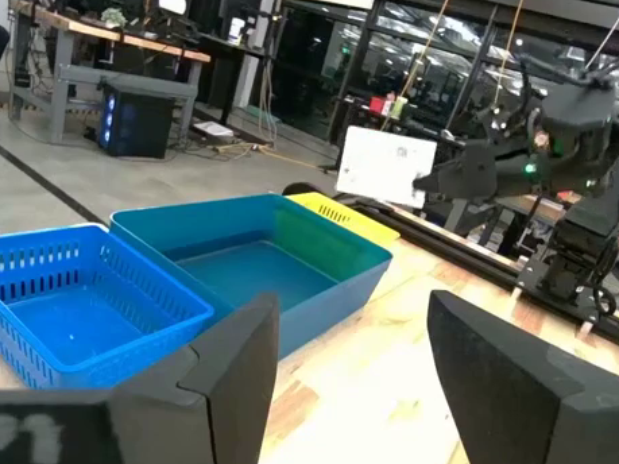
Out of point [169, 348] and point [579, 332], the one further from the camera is point [579, 332].
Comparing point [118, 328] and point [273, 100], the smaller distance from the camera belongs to point [118, 328].
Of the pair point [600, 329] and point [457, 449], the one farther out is point [600, 329].
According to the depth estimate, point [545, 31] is 383.4 cm from the camera.
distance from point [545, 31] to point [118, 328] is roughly 455.4 cm
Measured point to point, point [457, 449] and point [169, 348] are 23.7 cm apart.
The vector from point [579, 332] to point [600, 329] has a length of 4.5 cm.
